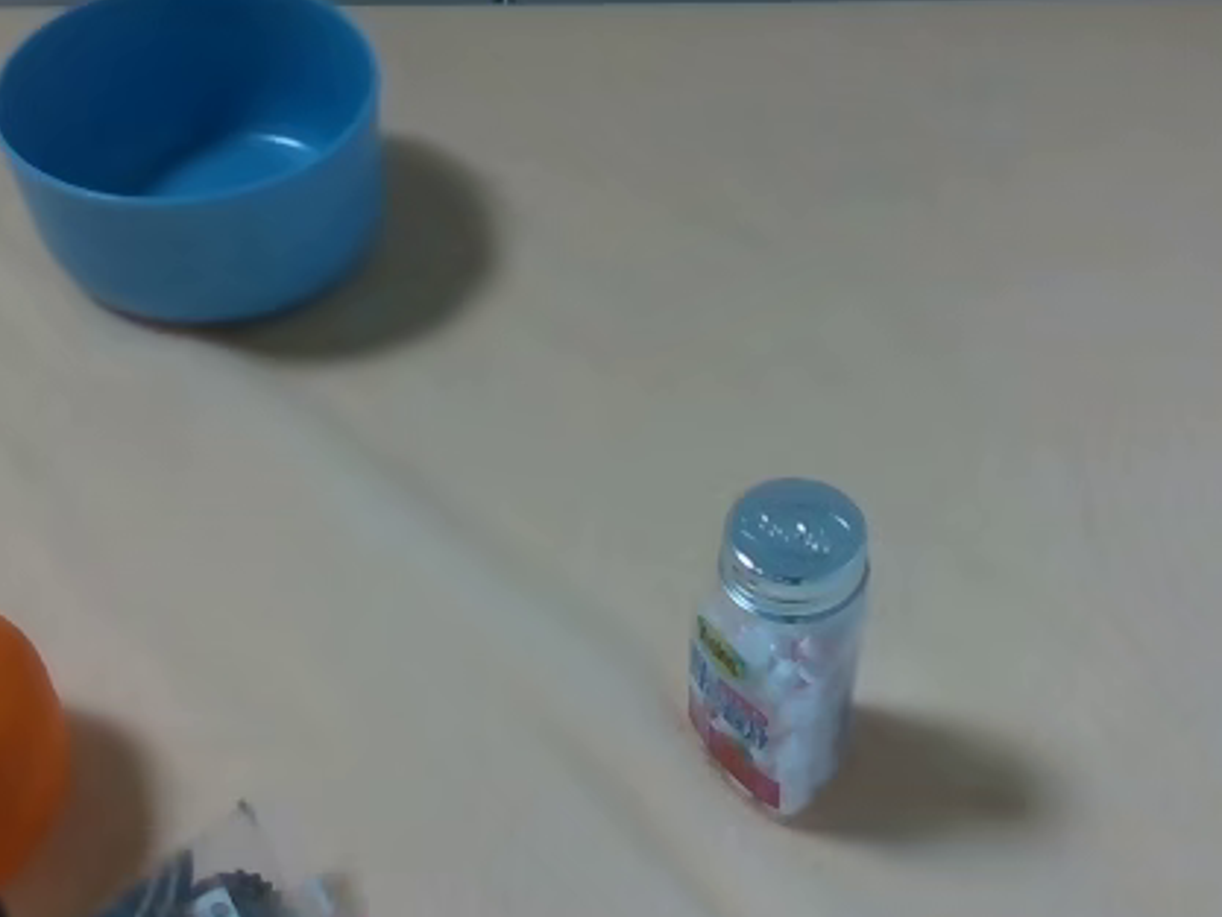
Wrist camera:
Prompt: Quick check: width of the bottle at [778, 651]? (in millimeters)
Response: about 37 mm

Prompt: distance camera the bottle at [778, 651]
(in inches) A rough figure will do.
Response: about 15 in

